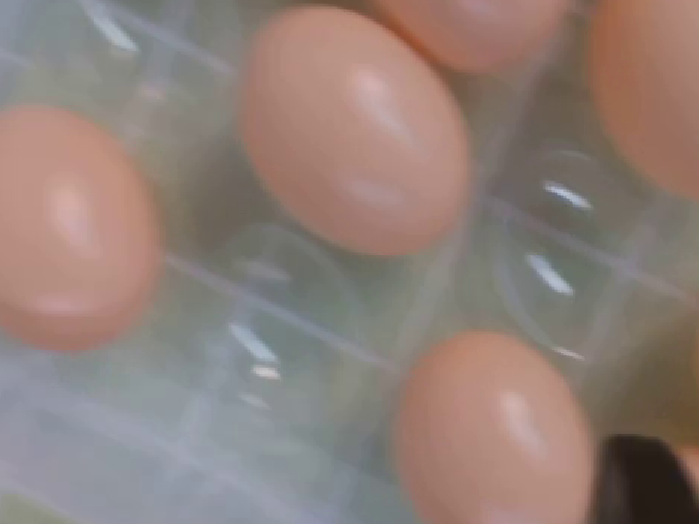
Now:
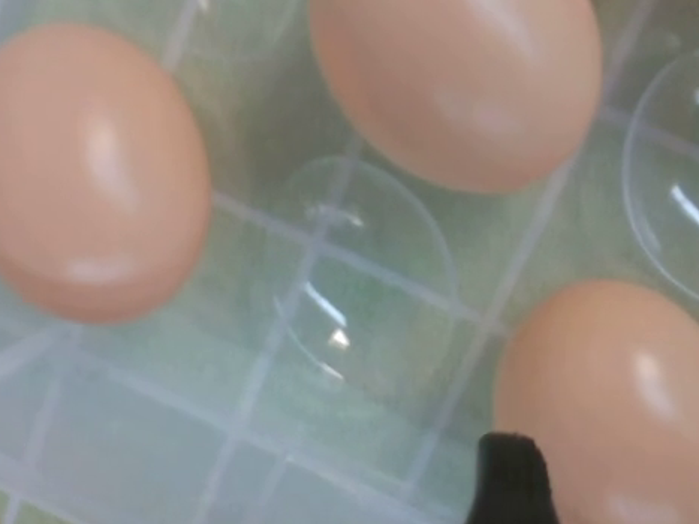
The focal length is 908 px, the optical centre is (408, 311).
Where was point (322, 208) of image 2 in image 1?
[252, 267]
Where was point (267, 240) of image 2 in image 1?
[204, 292]
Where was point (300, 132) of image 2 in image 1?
[236, 204]
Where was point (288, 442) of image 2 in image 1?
[215, 467]
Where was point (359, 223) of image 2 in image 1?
[283, 279]
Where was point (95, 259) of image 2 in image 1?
[57, 299]
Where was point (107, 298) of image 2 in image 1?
[65, 332]
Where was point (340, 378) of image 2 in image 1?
[262, 412]
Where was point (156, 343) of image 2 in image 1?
[104, 378]
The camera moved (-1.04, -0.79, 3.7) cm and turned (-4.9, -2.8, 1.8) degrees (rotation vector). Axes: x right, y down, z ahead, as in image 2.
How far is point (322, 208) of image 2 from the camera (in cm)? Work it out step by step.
In image 1: (252, 267)
Lens distortion: small
Without the rotation = (252, 267) rotated by (4.9, 2.8, -1.8) degrees = (294, 193)
Shift in x = 294 − 322 = -28 px
Pixels from centre = 294 − 408 = -114 px
Depth = (focal length × move right − pixels from centre × move ahead) ÷ shift = (908 × (-1.04) − (-114) × 3.7) ÷ (-28) = (-944.32 − (-421.8)) ÷ (-28) = -522.52 ÷ (-28) = 18.7 cm
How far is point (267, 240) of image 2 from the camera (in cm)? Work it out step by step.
In image 1: (204, 292)
Lens distortion: small
Without the rotation = (204, 292) rotated by (4.9, 2.8, -1.8) degrees = (248, 220)
Shift in y = 220 − 240 = -20 px
Pixels from centre = 220 − 311 = -91 px
Depth = (focal length × move down − pixels from centre × move ahead) ÷ shift = (908 × (-0.79) − (-91) × 3.7) ÷ (-20) = (-717.32 − (-336.7)) ÷ (-20) = -380.62 ÷ (-20) = 19.0 cm
